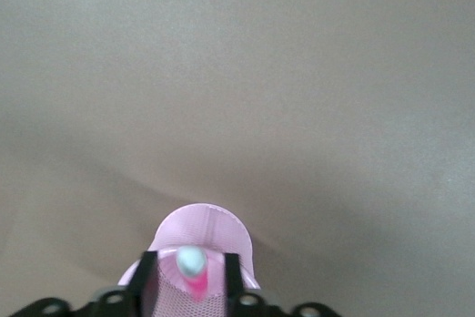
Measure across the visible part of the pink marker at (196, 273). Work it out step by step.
Actual size ≈ 1.7 cm
Opposite edges: (181, 273), (207, 273)
Size in pixels = 207 − 181 = 26 px
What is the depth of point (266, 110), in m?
0.27
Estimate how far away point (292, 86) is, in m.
0.27
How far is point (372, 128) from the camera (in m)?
0.27
